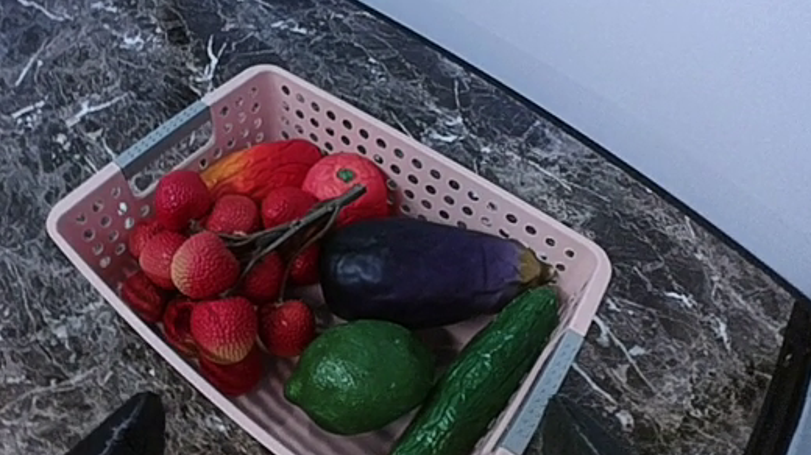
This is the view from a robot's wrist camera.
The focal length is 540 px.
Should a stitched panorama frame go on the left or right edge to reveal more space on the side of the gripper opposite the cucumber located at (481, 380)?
Left.
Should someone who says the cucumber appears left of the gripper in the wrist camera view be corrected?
Yes.
